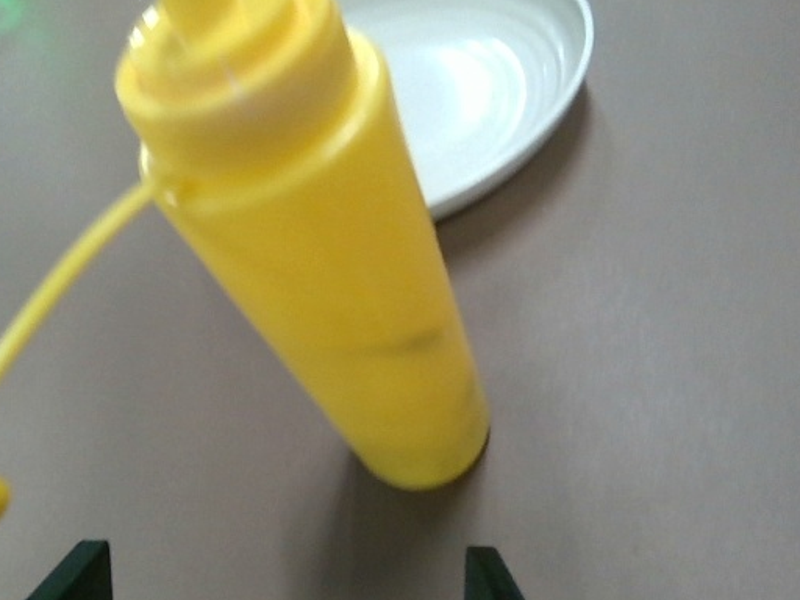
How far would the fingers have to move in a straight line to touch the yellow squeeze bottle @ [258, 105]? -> ~120 mm
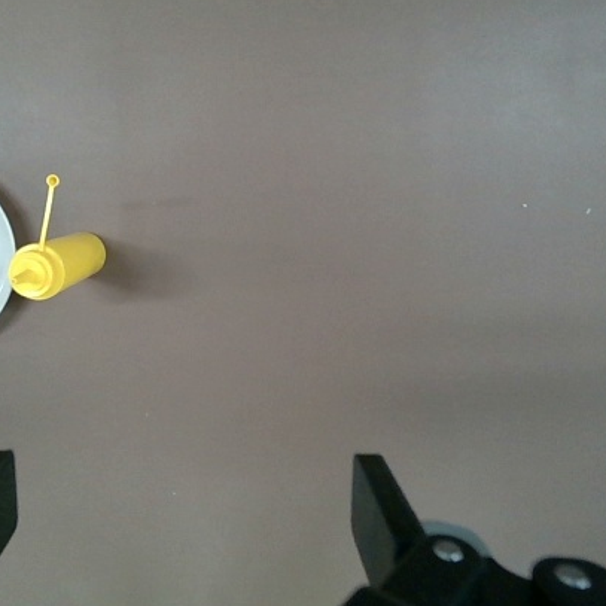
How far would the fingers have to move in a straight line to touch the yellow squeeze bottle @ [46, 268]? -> ~341 mm
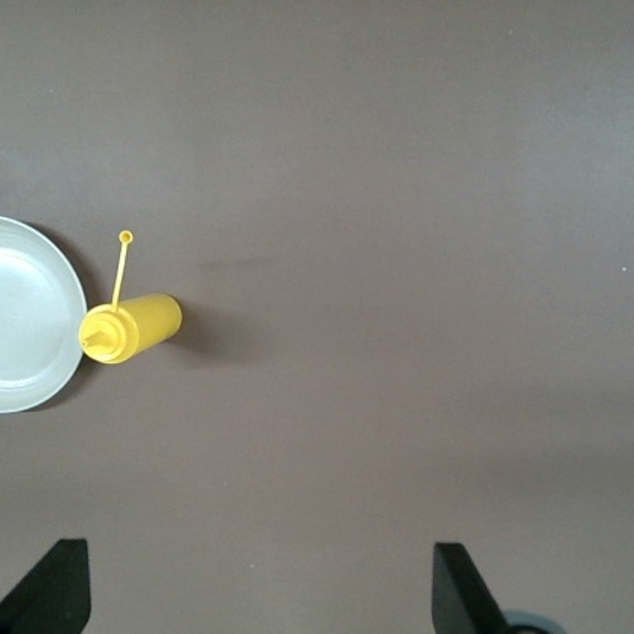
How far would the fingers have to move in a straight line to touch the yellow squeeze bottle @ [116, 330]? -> ~331 mm
